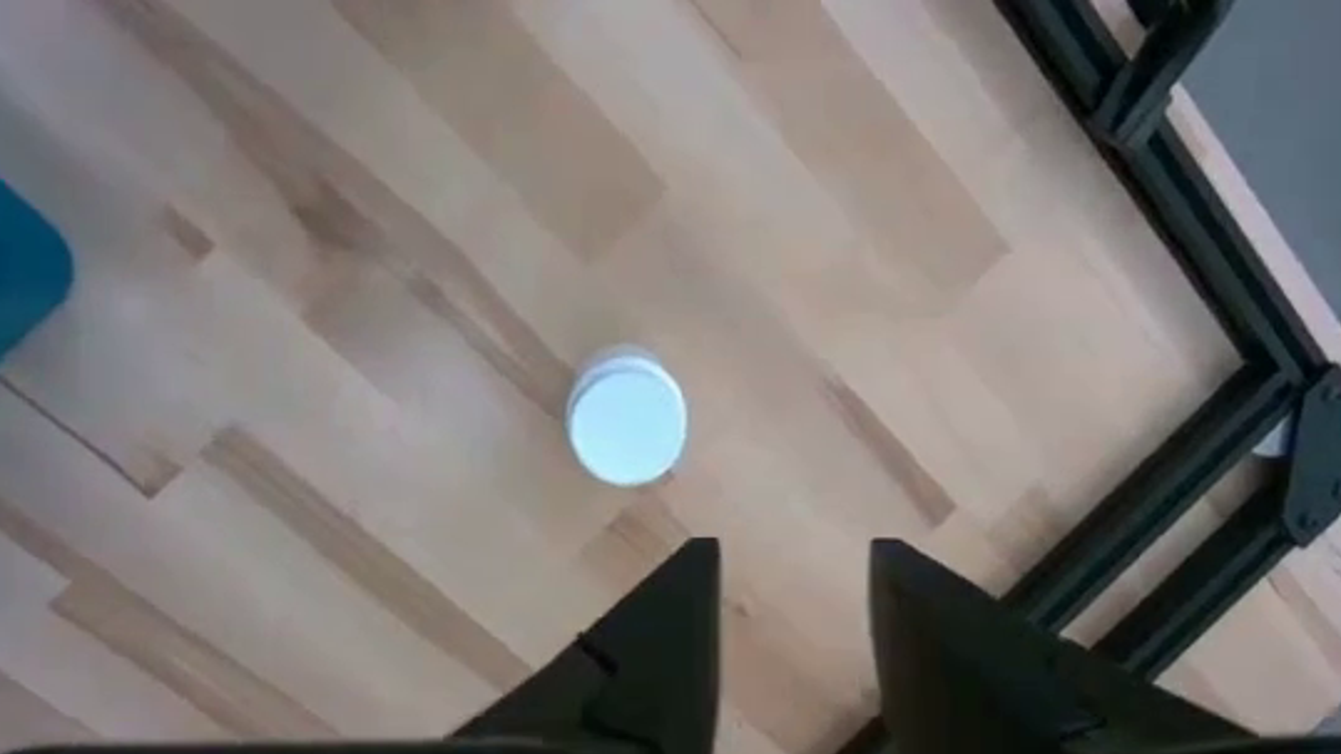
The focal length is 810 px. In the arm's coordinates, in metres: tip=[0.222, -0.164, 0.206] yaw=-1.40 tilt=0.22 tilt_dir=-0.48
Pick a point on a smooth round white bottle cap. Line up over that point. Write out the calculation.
Smooth round white bottle cap: at (628, 401)
Where the gripper would land: (690, 384)
Gap right in the image ≈ -0.025 m
Gap up in the image ≈ 0.003 m
Image right, in the arm's axes = (cos(yaw), sin(yaw)) = (cos(-1.40), sin(-1.40)) = (0.170, -0.985)
Image up, in the arm's axes = (-sin(yaw), cos(yaw)) = (0.985, 0.170)
Move = gap right · image right + gap up · image up = -0.025 · (0.170, -0.985) + 0.003 · (0.985, 0.170) = (-0.001, 0.025) m
Target = tip + move = (0.222, -0.164) + (-0.001, 0.025) = (0.221, -0.139) m
Distance to move = √((-0.001)² + 0.025²) = 0.025 m
Already lined up (within 0.02 m)? 0.025 ≥ 0.02, so no
